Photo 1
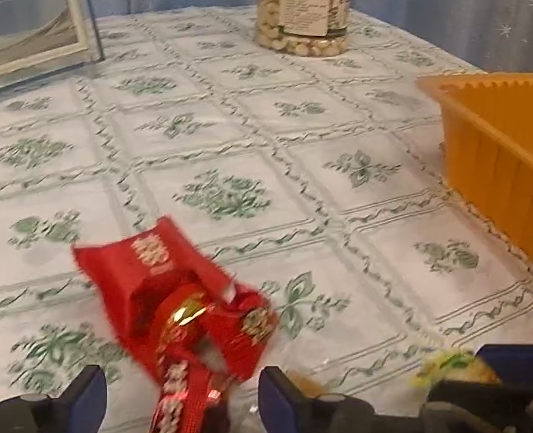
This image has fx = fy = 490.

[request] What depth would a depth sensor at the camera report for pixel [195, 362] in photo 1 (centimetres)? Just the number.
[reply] 16.9
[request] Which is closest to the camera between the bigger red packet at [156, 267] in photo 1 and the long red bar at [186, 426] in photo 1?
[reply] long red bar
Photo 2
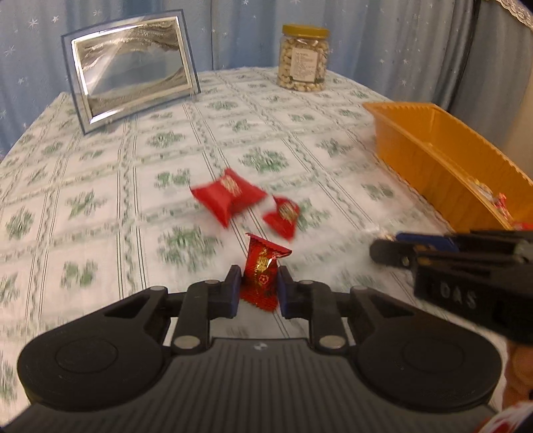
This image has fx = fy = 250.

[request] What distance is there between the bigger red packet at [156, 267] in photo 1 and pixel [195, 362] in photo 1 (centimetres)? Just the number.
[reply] 4.7
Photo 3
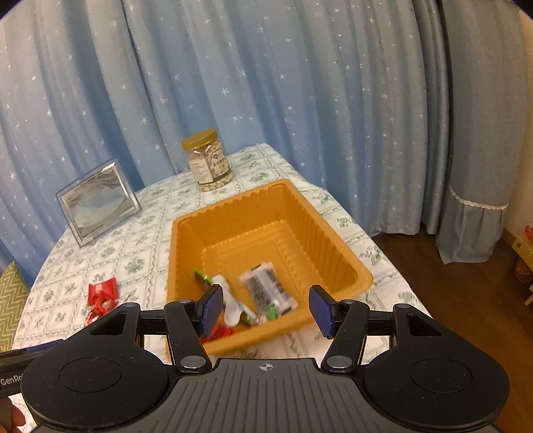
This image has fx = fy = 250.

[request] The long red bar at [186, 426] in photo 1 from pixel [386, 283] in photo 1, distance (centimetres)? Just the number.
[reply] 13.0
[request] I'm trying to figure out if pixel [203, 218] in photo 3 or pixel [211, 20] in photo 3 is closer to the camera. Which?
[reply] pixel [203, 218] in photo 3
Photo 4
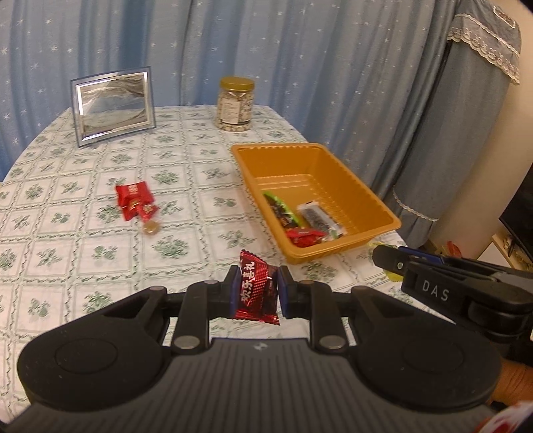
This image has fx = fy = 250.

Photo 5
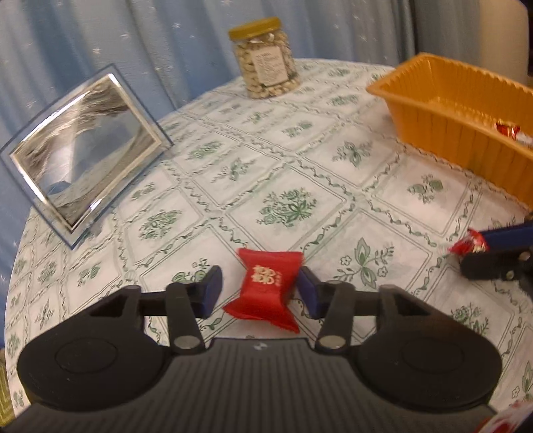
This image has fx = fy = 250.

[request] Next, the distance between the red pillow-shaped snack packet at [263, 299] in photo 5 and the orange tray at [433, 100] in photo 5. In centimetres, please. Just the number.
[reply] 36.8
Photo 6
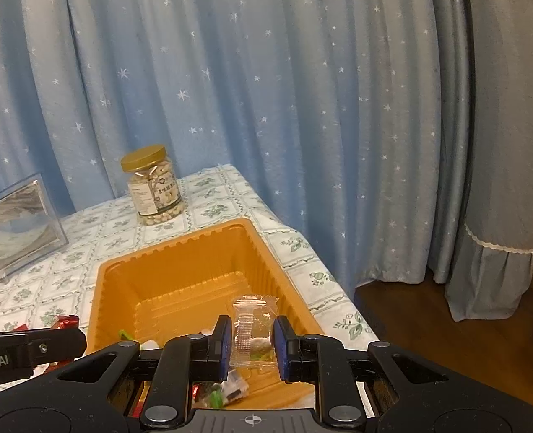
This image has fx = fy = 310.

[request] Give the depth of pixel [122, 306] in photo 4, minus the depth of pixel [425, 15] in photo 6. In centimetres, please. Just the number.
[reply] -73.2
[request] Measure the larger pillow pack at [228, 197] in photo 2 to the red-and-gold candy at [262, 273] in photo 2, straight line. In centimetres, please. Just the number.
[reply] 7.5
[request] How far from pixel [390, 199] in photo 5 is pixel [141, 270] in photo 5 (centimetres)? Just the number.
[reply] 23.4
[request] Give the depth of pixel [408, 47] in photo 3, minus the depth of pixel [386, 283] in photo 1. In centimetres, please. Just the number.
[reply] 47.2
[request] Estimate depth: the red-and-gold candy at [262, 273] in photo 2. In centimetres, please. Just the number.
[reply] 14.5
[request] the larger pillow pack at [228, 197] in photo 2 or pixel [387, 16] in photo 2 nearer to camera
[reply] larger pillow pack at [228, 197] in photo 2
